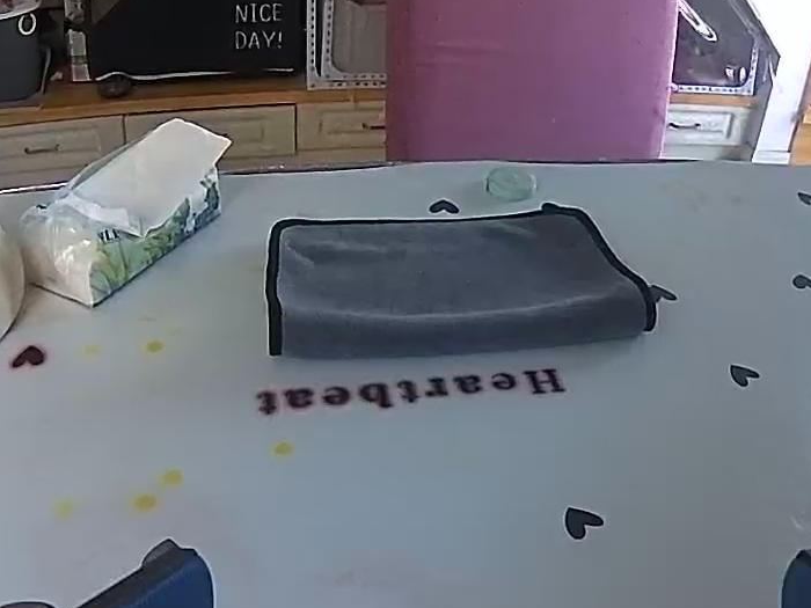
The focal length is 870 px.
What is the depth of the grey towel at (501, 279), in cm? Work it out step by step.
Actual span ≈ 29.9 cm
Edge pixels: (265, 293), (634, 272)
Span in the image = √((634 - 265)² + (293 - 272)²) = 370 px
Distance = focal length × actual span / span in the image = 870 × 29.9 / 370 = 70.3 cm
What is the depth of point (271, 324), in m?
0.610
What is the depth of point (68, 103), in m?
2.111
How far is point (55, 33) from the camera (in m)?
2.119
